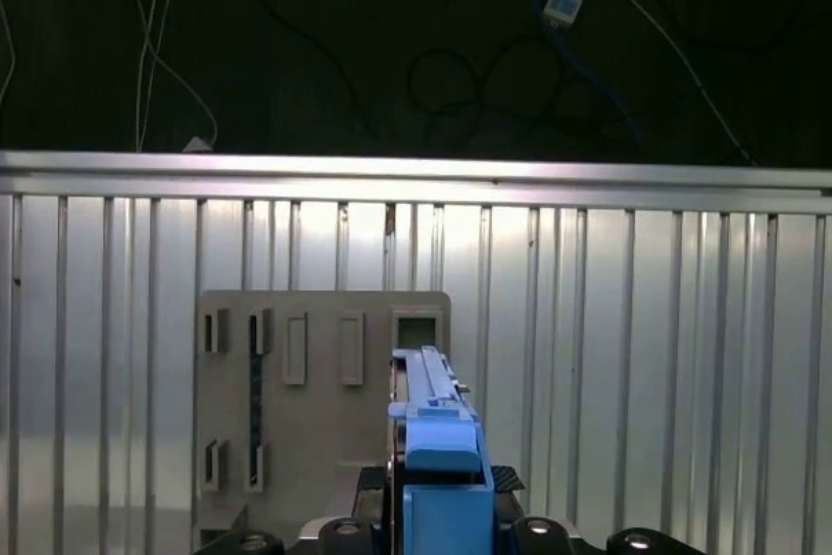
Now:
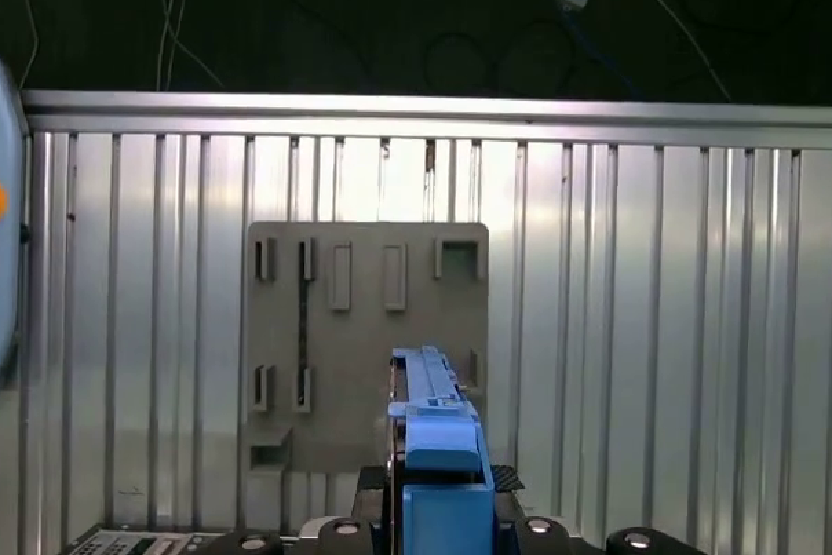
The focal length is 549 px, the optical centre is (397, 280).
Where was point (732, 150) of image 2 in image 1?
[706, 214]
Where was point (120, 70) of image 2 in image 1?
[100, 88]
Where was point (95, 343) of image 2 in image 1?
[43, 415]
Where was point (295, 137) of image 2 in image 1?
[249, 200]
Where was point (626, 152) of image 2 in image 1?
[595, 216]
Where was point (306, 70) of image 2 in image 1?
[289, 88]
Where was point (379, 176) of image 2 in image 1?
[337, 242]
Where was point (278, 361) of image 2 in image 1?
[232, 437]
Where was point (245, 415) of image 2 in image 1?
[199, 490]
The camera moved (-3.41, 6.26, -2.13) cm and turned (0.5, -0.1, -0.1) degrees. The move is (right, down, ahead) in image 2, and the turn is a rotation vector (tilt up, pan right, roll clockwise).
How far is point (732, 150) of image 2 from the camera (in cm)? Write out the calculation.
In image 1: (706, 214)
Lens distortion: small
With the camera's turn undone = (706, 214) rotated by (-0.5, 0.1, 0.1) degrees = (707, 219)
Parallax in y = 219 - 150 = 69 px
Pixels from centre = 219 - 280 = -61 px
Depth = (focal length · move down - pixels from centre · move ahead) / parallax = (549 · 6.26 - (-61) · (-2.13)) / 69 = (3436.74 - 129.93) / 69 = 3306.81 / 69 = 47.9 cm
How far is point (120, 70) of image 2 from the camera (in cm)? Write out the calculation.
In image 1: (100, 88)
Lens distortion: small
With the camera's turn undone = (100, 88) rotated by (-0.5, 0.1, 0.1) degrees = (102, 93)
Parallax in y = 93 - 70 = 23 px
Pixels from centre = 93 - 280 = -187 px
Depth = (focal length · move down - pixels from centre · move ahead) / parallax = (549 · 6.26 - (-187) · (-2.13)) / 23 = (3436.74 - 398.31) / 23 = 3038.43 / 23 = 132.1 cm
